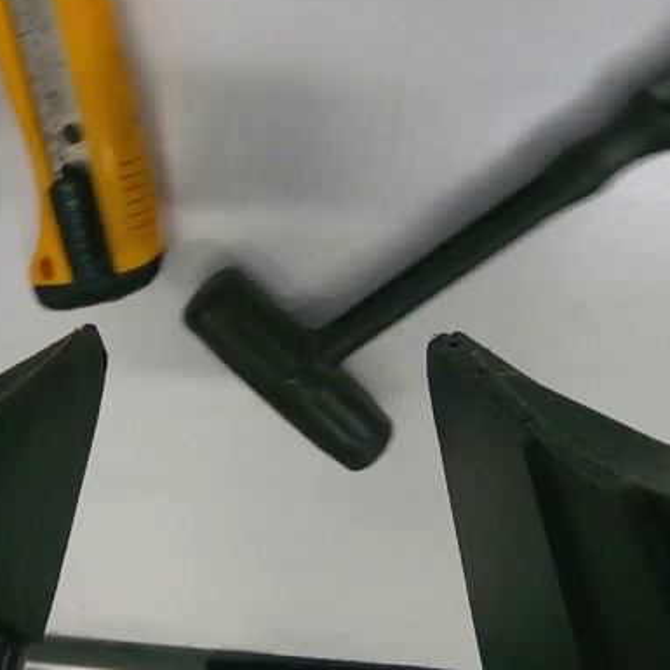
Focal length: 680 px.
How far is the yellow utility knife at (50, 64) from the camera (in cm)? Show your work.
True size: about 3.0 cm
Opposite edges: (1, 74), (125, 51)
Apparent size = sqrt((125 - 1)^2 + (74 - 51)^2) = 126 px
Depth = focal length * true size / apparent size = 680 * 3.0 / 126 = 16.2 cm
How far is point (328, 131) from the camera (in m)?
0.180
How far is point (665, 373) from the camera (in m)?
0.210
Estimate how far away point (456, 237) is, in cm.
18.3
